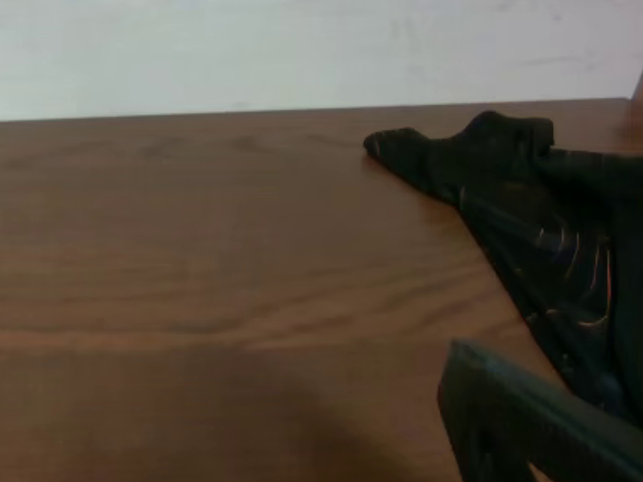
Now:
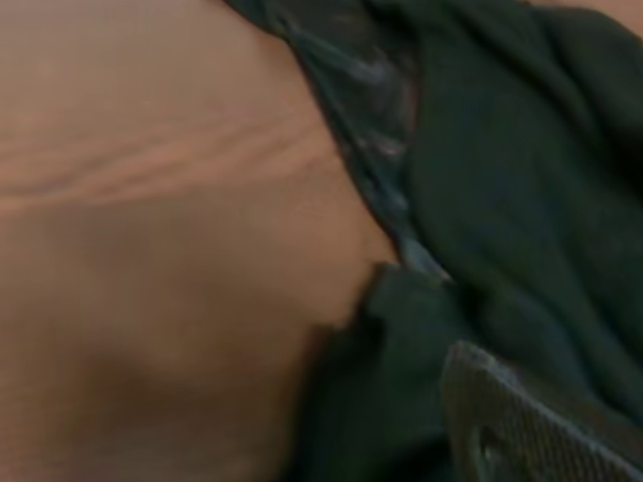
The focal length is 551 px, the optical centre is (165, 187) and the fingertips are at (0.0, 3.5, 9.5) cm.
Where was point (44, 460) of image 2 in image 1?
out of view
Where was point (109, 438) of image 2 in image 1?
out of view
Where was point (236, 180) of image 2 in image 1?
[408, 338]
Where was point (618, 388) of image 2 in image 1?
out of view
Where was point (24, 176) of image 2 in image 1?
[195, 315]
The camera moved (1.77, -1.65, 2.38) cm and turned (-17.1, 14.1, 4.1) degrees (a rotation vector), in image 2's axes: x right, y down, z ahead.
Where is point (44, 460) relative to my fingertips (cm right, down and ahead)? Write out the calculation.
Match in image 1: out of view, so can't triangulate
Depth ≈ 22.3 cm
Right of the camera ≈ -4.9 cm
Down from the camera ≈ 11.2 cm
Offset = (right, down, depth) − fingertips = (-4.9, 11.2, 22.3) − (0.0, 3.5, 9.5) = (-4.9, 7.7, 12.8) cm
Between the fingers? no
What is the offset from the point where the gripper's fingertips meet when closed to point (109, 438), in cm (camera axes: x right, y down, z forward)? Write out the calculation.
Match in image 1: out of view, so can't triangulate
Depth ≈ 23.1 cm
Right of the camera = (x − centre x) × depth ÷ focal length = (109 − 165) × 23.1 ÷ 551 = -2.3 cm
Down from the camera = (y − centre y) × depth ÷ focal length = (438 − 187) × 23.1 ÷ 551 = 10.5 cm
Offset = (right, down, depth) − fingertips = (-2.3, 10.5, 23.1) − (0.0, 3.5, 9.5) = (-2.3, 7.0, 13.6) cm
Between the fingers? no
